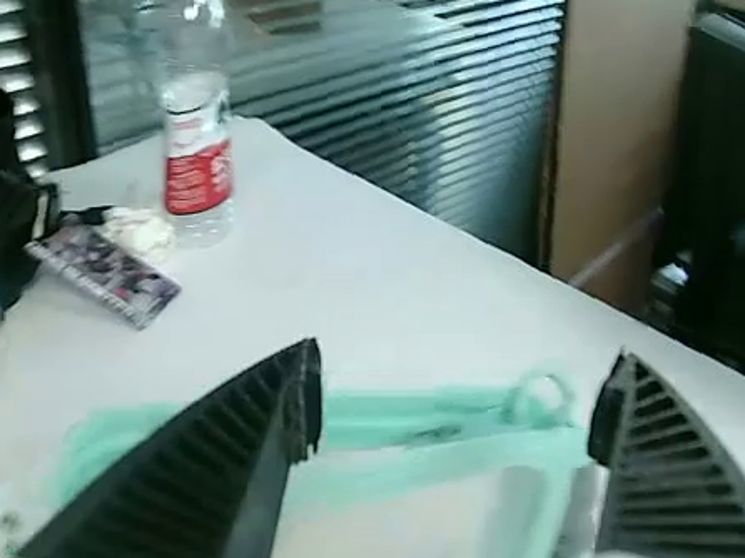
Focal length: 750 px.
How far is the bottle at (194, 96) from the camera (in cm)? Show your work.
Actual size ≈ 5.0 cm
Edges: (161, 97), (228, 95)
Size in the image = √((228 − 161)² + (97 − 95)²) = 67 px
Distance = focal length × actual size / size in the image = 750 × 5.0 / 67 = 56.0 cm
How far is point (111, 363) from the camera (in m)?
0.486
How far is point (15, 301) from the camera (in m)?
0.527
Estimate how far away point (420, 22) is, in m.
1.020
